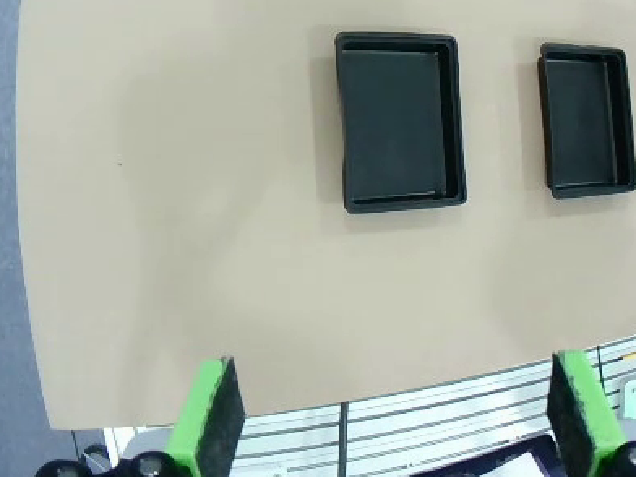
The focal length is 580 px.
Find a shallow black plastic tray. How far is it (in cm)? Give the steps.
Pixel: (399, 78)
Edges: (395, 35), (405, 208)
Size in the image = √((405 − 395)² + (208 − 35)²) = 173 px
Actual size ≈ 18.9 cm
Depth = focal length × actual size ÷ size in the image = 580 × 18.9 ÷ 173 = 63.4 cm
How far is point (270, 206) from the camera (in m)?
0.60
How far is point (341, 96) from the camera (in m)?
0.59
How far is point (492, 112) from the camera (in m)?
0.69
